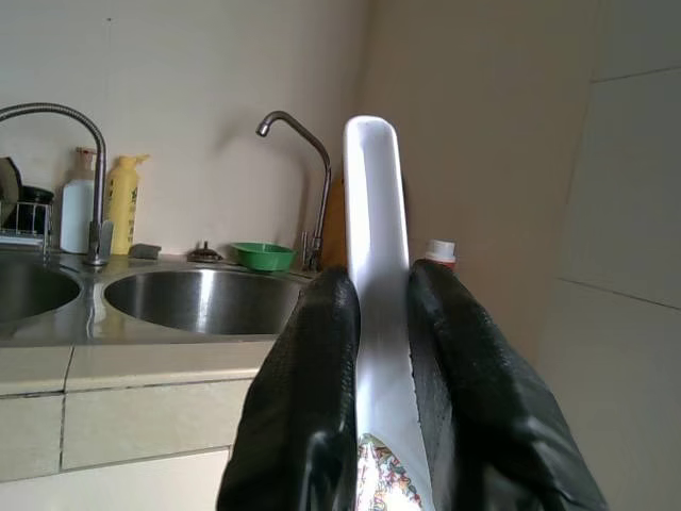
The scene depth at the point at (55,357) is 14.7 inches.
The image puts the flat white handle @ (374,246) at a depth of 4.0 inches.
The point at (294,27) and the flat white handle @ (374,246) sit about 38.8 inches from each other.
Of the point at (232,50) and the point at (230,472), the more remote from the camera is the point at (232,50).
